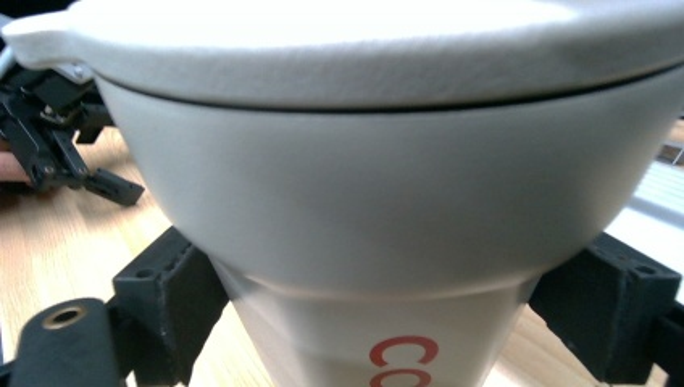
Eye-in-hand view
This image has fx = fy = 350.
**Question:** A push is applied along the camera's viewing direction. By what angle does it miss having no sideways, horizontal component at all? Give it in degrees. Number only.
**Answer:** 50

